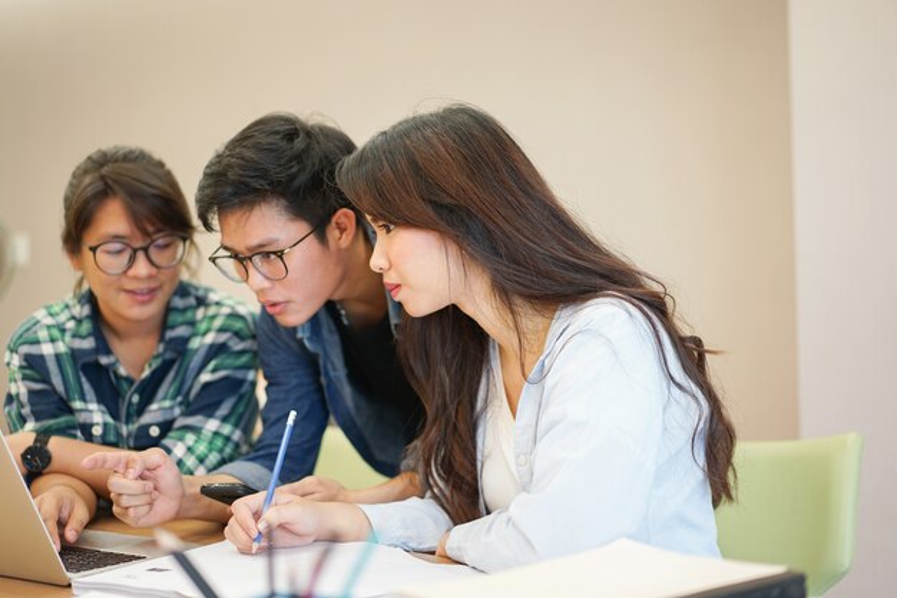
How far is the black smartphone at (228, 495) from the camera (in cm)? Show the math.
Opposite edges: (199, 491), (257, 491)
True size parallel to the image plane ≈ 8.1 cm
Apparent size = 257 - 199 = 58 px
Focal length ≈ 1100 px
Distance from the camera = focal length * true size / apparent size = 1100 * 8.1 / 58 = 153.6 cm
